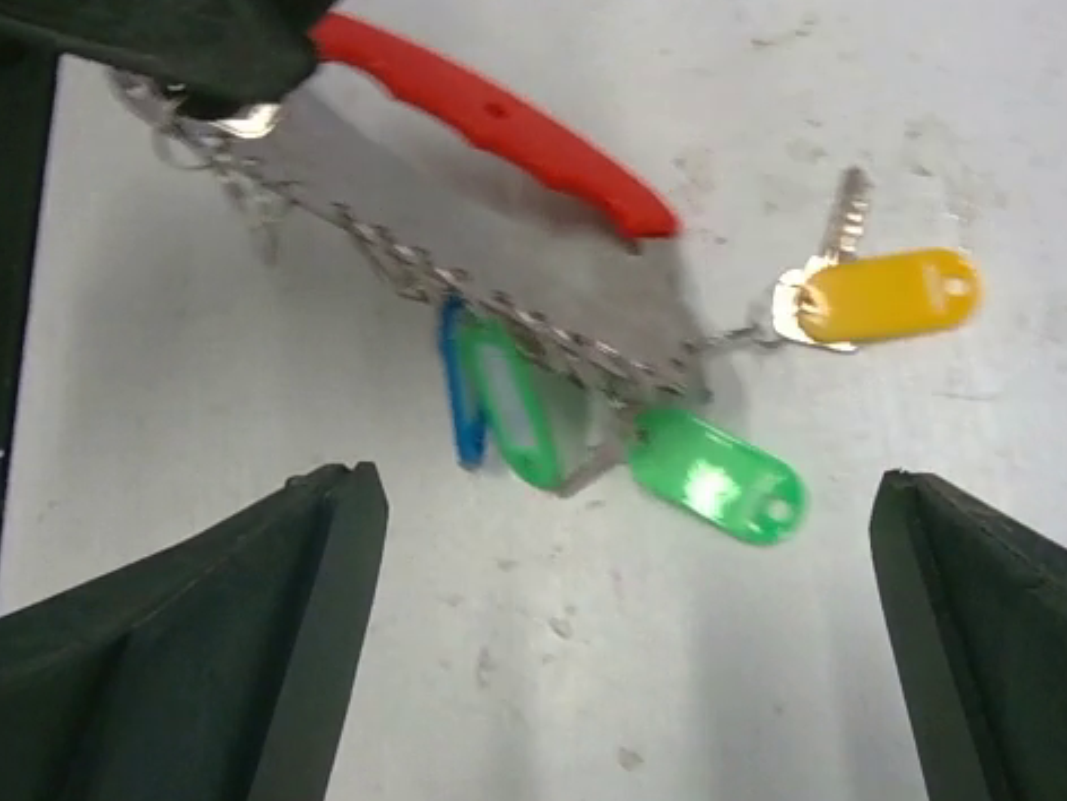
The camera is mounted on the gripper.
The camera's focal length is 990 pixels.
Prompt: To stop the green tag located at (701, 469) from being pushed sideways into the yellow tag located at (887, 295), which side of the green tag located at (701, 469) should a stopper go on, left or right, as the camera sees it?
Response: right

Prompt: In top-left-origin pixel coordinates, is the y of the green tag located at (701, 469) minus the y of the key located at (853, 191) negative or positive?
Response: positive

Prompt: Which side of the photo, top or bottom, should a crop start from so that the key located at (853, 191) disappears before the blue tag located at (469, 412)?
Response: top

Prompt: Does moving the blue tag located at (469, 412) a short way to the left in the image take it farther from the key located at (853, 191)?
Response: yes

